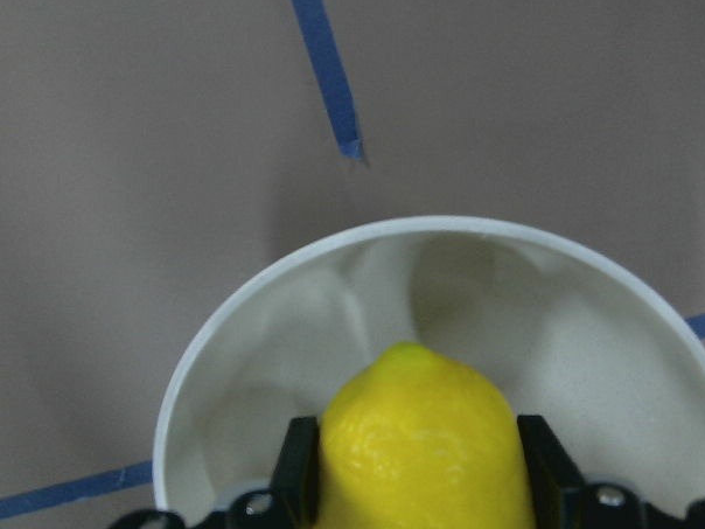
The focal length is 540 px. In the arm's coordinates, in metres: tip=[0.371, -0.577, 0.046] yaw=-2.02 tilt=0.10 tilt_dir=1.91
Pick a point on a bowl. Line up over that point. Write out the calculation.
Bowl: at (581, 347)
Where the gripper would land: (415, 374)
Error right in the image ≈ 0.060 m
Error up in the image ≈ 0.014 m
Image right, in the arm's axes = (cos(yaw), sin(yaw)) = (cos(-2.02), sin(-2.02)) = (-0.434, -0.901)
Image up, in the arm's axes = (-sin(yaw), cos(yaw)) = (0.901, -0.434)
Move = error right × image right + error up × image up = 0.060 × (-0.434, -0.901) + 0.014 × (0.901, -0.434) = (-0.013, -0.060) m
Goal = tip + move = (0.371, -0.577) + (-0.013, -0.060) = (0.358, -0.637) m
Distance to move = √((-0.013)² + (-0.060)²) = 0.061 m
Already lined up (within 0.02 m)? 0.061 ≥ 0.02, so no
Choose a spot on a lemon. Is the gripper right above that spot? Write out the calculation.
Lemon: at (421, 452)
Where the gripper would land: (415, 374)
Error right in the image ≈ 0.002 m
Error up in the image ≈ 0.017 m, ignoring height (the point only appears below the landing spot because of the viewpoint)
Image right, in the arm's axes = (cos(yaw), sin(yaw)) = (cos(-2.02), sin(-2.02)) = (-0.434, -0.901)
Image up, in the arm's axes = (-sin(yaw), cos(yaw)) = (0.901, -0.434)
Move = error right × image right + error up × image up = 0.002 × (-0.434, -0.901) + 0.017 × (0.901, -0.434) = (0.014, -0.009) m
Goal = tip + move = (0.371, -0.577) + (0.014, -0.009) = (0.385, -0.586) m
Distance to move = √(0.014² + (-0.009)²) = 0.017 m
Lined up (within 0.02 m)? 0.017 < 0.02, so yes
